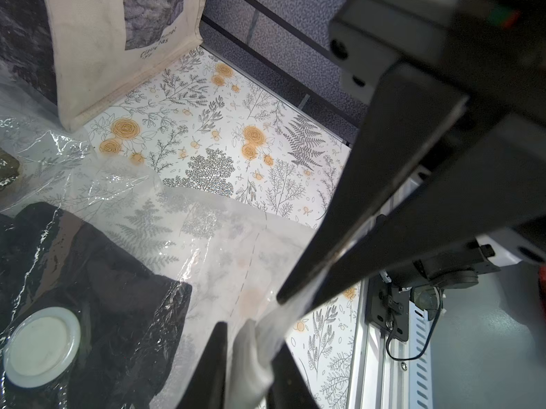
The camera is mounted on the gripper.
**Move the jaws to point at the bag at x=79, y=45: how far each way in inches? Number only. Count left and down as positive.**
(+7.4, -4.5)

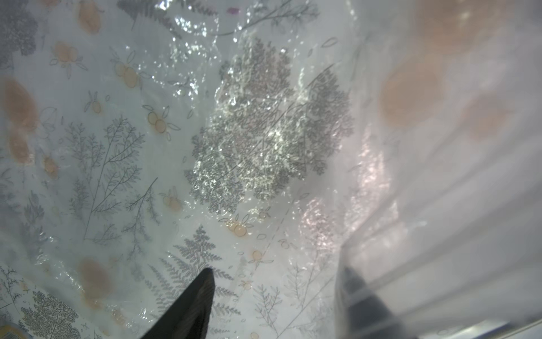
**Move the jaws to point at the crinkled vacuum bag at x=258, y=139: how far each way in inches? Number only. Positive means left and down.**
(+0.4, -1.8)

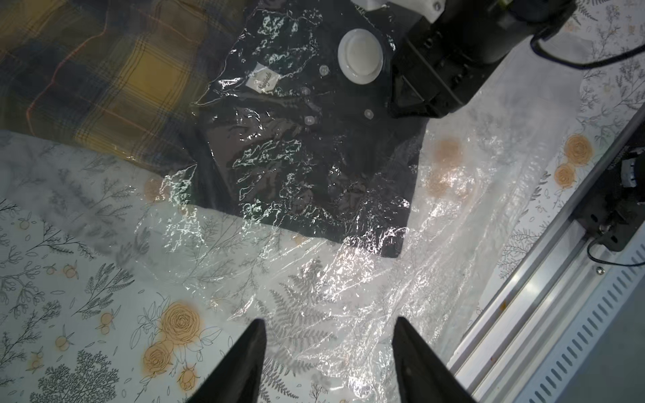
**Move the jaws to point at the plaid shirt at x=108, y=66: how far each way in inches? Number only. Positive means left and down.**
(+8.2, -3.8)

